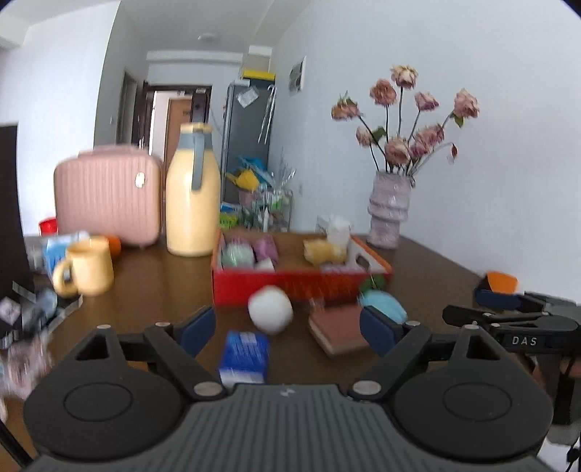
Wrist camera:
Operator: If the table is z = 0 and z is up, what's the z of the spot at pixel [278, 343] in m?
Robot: It's 0.00 m up.
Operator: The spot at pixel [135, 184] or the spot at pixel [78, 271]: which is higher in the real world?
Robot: It's the spot at pixel [135, 184].
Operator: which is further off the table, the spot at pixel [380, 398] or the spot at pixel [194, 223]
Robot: It's the spot at pixel [380, 398].
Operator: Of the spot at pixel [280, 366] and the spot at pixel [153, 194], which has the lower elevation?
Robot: It's the spot at pixel [280, 366].
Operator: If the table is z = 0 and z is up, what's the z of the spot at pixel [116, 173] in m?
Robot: It's 0.20 m up.
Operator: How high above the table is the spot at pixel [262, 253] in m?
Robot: Its height is 0.04 m.
